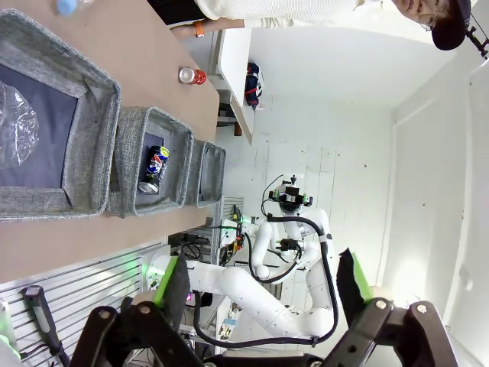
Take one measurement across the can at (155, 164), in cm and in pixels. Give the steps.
Physical size ≈ 12.0 cm
Edge pixels: (146, 193), (161, 146)
Size in pixels = √((161 - 146)² + (193 - 146)²) = 49 px
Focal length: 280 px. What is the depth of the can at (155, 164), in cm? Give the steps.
Depth = focal length × physical size / size in pixels = 280 × 12.0 / 49 = 68.6 cm
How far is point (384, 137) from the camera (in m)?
3.39
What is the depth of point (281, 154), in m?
3.64
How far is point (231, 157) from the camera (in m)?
3.76
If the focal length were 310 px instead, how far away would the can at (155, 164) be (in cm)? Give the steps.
Depth = focal length × physical size / size in pixels = 310 × 12.0 / 49 = 75.9 cm
